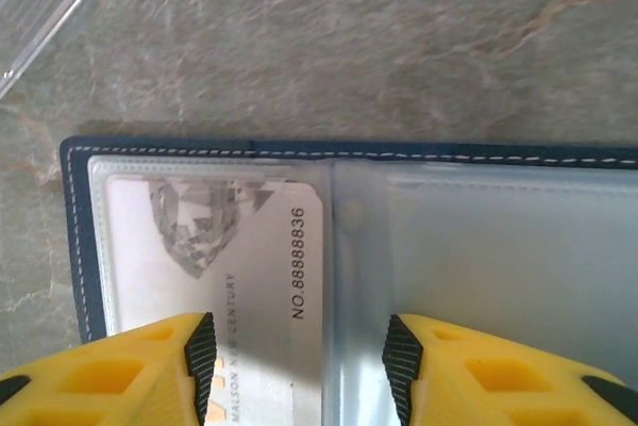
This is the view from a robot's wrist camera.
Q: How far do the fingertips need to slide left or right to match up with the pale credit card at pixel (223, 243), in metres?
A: Left 0.019 m
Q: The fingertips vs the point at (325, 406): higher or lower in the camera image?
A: Higher
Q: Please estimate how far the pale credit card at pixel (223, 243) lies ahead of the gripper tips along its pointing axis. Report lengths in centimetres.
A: Roughly 1.5 cm
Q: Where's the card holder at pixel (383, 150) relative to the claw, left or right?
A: Right
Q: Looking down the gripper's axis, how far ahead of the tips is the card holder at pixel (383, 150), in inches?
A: Roughly 0.5 in
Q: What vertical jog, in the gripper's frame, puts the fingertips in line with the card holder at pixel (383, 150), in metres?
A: Up 0.038 m
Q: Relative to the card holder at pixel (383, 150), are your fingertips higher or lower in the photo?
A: Lower
